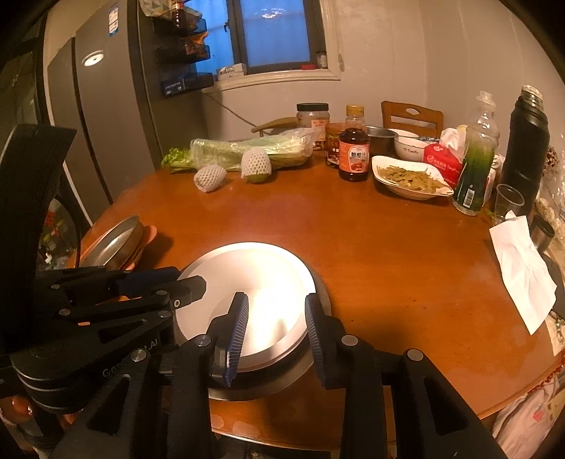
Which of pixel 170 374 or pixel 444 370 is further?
pixel 444 370

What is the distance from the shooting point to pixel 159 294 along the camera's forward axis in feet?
0.356

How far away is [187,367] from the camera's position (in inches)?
2.30

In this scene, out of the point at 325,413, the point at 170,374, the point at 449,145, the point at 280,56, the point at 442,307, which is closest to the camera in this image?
the point at 170,374

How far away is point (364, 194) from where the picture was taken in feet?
1.213

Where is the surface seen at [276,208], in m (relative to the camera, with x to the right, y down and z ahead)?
(-0.010, -0.033, 0.350)

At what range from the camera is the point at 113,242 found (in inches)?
11.18

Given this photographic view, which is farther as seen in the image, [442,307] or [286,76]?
[286,76]

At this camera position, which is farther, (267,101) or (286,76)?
(267,101)

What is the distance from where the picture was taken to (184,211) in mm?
373

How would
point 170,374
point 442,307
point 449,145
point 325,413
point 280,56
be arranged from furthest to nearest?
point 280,56, point 449,145, point 442,307, point 325,413, point 170,374

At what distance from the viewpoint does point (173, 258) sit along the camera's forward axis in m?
0.273

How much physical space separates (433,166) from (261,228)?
40.7 centimetres

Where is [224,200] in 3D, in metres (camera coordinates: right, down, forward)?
(-0.106, -0.053, 0.390)

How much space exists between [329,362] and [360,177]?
1.294 ft

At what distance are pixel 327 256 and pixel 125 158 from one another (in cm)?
112.4

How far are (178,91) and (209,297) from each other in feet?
3.544

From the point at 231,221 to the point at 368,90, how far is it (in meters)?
1.349

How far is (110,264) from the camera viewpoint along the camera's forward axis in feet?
0.629

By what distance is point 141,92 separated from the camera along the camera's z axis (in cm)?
69.0

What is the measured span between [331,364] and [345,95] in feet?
4.888

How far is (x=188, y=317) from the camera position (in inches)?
5.57

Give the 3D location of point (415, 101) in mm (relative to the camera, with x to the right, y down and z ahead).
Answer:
(892, -880, 1086)
